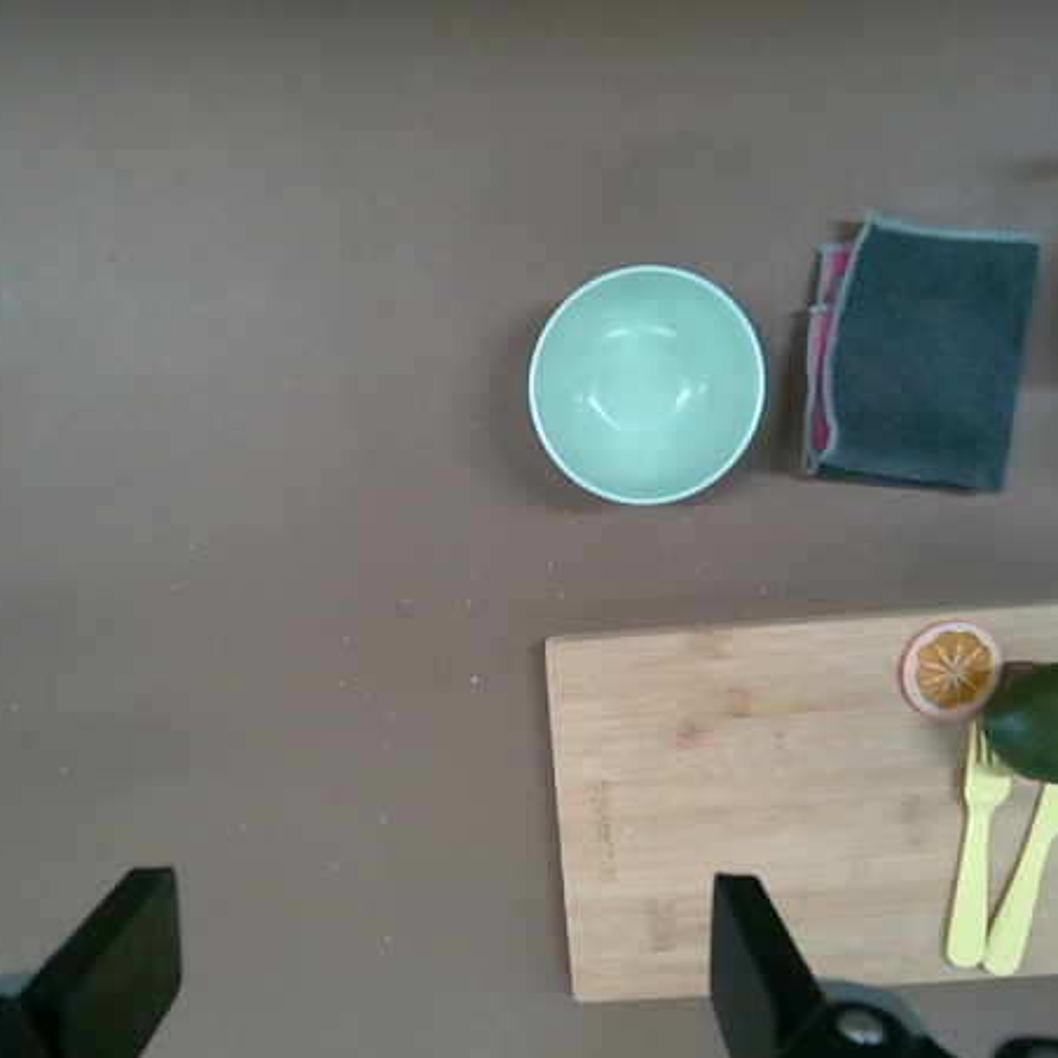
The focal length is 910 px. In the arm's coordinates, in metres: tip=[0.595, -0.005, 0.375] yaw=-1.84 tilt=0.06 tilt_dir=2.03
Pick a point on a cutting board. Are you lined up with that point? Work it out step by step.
Cutting board: at (766, 797)
Going straight down, the gripper lands at: (518, 567)
Gap right in the picture ≈ 0.148 m
Gap up in the picture ≈ -0.137 m
Picture right, in the arm's axes = (cos(yaw), sin(yaw)) = (cos(-1.84), sin(-1.84)) = (-0.266, -0.964)
Picture up, in the arm's axes = (-sin(yaw), cos(yaw)) = (0.964, -0.266)
Move = gap right · picture right + gap up · picture up = 0.148 · (-0.266, -0.964) + (-0.137) · (0.964, -0.266) = (-0.171, -0.106) m
Goal = tip + move = (0.595, -0.005) + (-0.171, -0.106) = (0.424, -0.111) m
Length of the move = √((-0.171)² + (-0.106)²) = 0.201 m
Lined up (within 0.02 m)? 0.201 ≥ 0.02, so no
